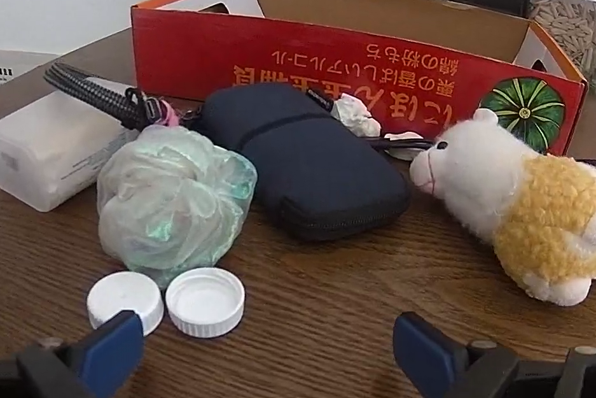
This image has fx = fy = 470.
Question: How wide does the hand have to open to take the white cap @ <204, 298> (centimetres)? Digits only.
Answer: 2.8

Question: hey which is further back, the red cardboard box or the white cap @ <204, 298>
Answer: red cardboard box

